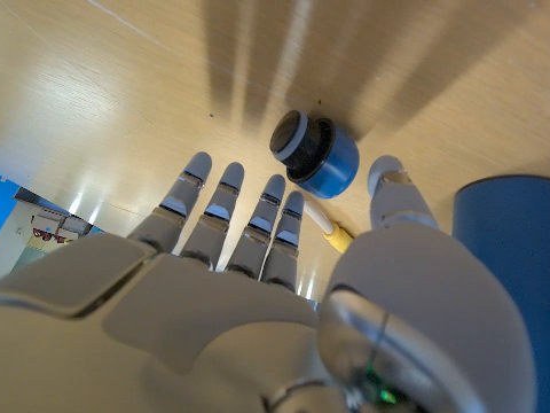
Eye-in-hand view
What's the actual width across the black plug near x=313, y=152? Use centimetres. 5.3 centimetres
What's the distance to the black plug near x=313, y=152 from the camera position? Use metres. 0.144 metres
